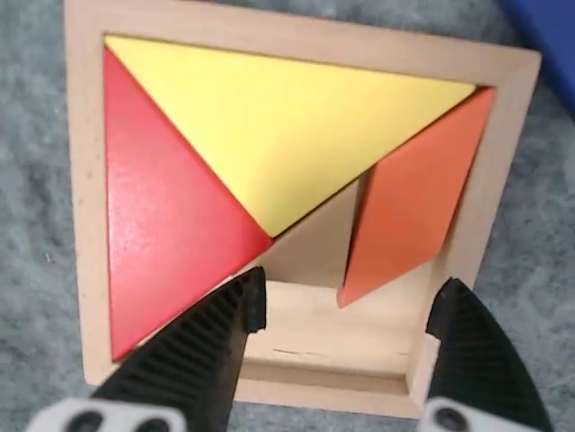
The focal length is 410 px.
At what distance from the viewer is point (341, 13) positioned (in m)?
0.11

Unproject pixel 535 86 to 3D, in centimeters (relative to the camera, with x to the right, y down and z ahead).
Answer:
(7.2, -3.5, 11.6)

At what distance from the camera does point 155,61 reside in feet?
0.36

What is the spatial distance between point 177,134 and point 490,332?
0.313 feet

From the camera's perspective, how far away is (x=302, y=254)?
5.08 inches

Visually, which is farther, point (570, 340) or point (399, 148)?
point (570, 340)

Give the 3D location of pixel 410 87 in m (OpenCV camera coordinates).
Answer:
(0.034, -0.033, 0.110)

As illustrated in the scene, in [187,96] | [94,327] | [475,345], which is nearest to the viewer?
[475,345]

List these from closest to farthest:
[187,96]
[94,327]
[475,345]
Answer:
[475,345]
[187,96]
[94,327]

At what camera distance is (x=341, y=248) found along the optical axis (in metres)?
0.13

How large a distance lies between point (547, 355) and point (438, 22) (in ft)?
0.39

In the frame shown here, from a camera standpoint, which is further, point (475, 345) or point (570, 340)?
point (570, 340)

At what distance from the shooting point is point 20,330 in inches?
5.85

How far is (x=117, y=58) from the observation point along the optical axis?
11.0 cm

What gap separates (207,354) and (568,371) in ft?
0.44

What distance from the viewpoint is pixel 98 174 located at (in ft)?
0.40

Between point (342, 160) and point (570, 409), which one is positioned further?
point (570, 409)

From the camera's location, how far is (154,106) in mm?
114

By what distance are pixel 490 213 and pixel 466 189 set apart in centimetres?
1.1

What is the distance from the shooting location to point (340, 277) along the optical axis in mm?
131

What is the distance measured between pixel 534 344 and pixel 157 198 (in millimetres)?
136

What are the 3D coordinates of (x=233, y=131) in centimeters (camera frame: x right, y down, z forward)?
(-1.4, -2.2, 11.5)

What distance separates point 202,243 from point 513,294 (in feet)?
0.34
